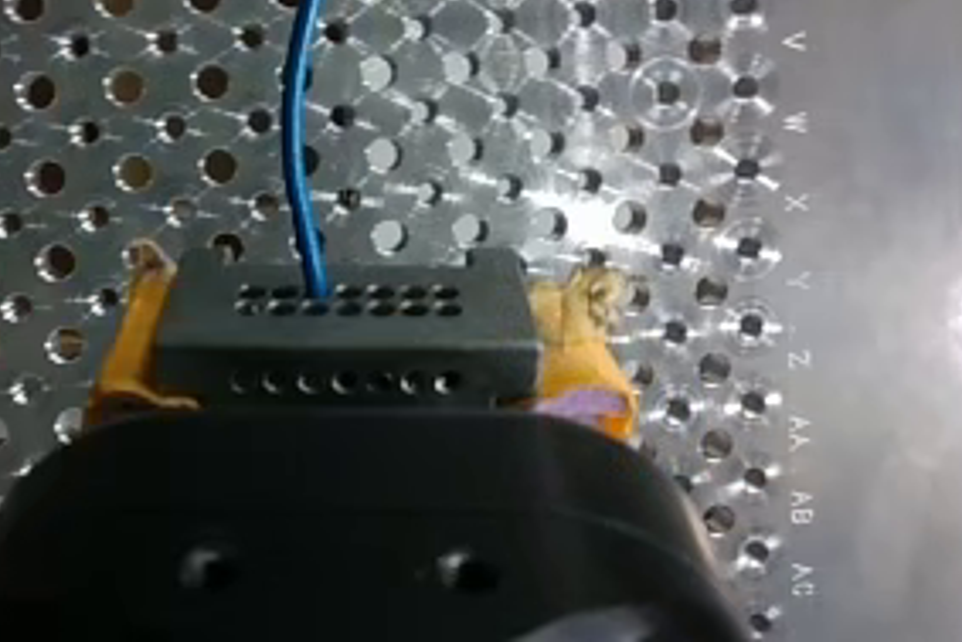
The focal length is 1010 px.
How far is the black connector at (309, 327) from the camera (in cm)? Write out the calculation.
True size ≈ 4.1 cm
Opposite edges: (158, 327), (531, 327)
Size in pixels = 531 − 158 = 373 px
Depth = focal length × true size / size in pixels = 1010 × 4.1 / 373 = 11.1 cm
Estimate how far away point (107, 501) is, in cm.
7.8
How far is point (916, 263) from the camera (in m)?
0.262
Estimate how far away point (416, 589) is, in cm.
7.0
